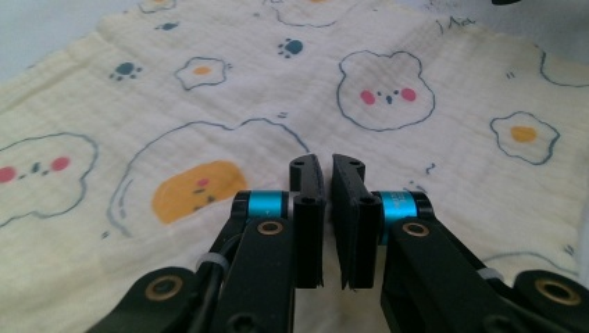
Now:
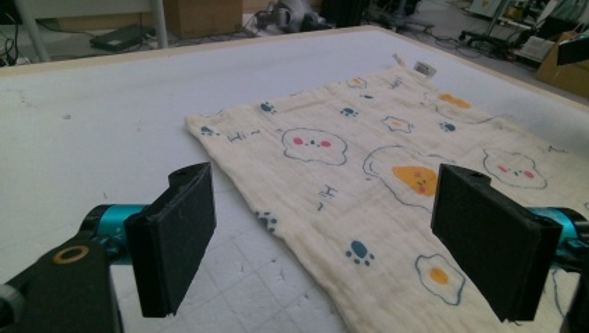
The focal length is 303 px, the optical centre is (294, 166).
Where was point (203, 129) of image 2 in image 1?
out of view
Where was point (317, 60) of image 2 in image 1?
out of view
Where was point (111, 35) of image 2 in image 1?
out of view
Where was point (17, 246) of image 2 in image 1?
out of view
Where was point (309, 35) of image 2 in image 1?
out of view
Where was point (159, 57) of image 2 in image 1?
out of view
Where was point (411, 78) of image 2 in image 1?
out of view
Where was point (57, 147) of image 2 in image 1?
out of view
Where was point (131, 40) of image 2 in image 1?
out of view
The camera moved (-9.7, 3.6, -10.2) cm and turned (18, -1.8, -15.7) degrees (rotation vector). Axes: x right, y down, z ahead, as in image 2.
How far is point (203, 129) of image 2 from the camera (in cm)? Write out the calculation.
Match in image 1: out of view, so can't triangulate
Depth: about 24.5 cm
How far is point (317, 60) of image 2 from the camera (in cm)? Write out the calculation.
Match in image 1: out of view, so can't triangulate
Depth: about 39.7 cm
